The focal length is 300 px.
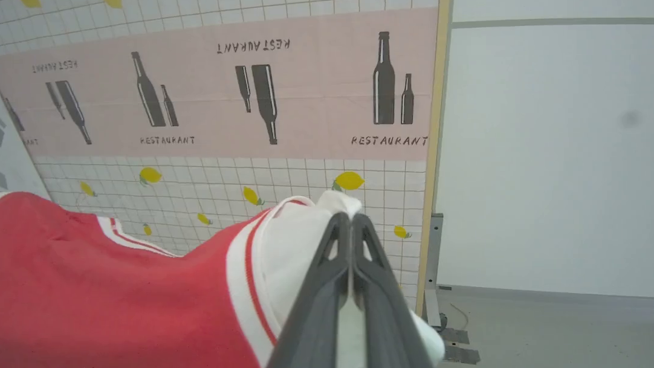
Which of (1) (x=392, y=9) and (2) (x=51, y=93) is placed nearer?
(1) (x=392, y=9)

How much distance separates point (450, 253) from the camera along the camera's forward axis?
0.95m

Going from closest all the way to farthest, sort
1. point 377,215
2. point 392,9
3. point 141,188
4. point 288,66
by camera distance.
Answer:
point 392,9
point 288,66
point 377,215
point 141,188

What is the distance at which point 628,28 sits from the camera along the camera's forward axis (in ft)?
1.98

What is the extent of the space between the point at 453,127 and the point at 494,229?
1.154 ft

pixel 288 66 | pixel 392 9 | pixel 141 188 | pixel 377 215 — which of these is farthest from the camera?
pixel 141 188

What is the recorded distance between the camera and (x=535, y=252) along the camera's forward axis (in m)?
0.88

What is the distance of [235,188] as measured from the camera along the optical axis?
81.3 centimetres

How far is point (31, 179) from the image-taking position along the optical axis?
95.5 cm

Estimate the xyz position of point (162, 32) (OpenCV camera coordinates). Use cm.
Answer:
(-36.1, -33.5, 67.6)

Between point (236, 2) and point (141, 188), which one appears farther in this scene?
point (141, 188)

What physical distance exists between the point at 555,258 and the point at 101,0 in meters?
1.38

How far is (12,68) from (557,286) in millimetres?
1715

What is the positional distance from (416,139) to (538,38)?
351 mm

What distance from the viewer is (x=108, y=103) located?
30.71 inches

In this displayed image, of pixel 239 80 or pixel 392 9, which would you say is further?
pixel 239 80

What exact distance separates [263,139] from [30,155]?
76.9 centimetres

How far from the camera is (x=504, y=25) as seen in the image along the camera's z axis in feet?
2.15

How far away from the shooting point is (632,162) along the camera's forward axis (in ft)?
2.35

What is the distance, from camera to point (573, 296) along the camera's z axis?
0.92 metres

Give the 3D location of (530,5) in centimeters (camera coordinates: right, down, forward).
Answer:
(44.2, -38.9, 62.3)

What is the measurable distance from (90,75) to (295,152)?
54.6cm

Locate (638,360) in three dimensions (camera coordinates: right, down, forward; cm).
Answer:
(87.9, 49.8, 74.2)
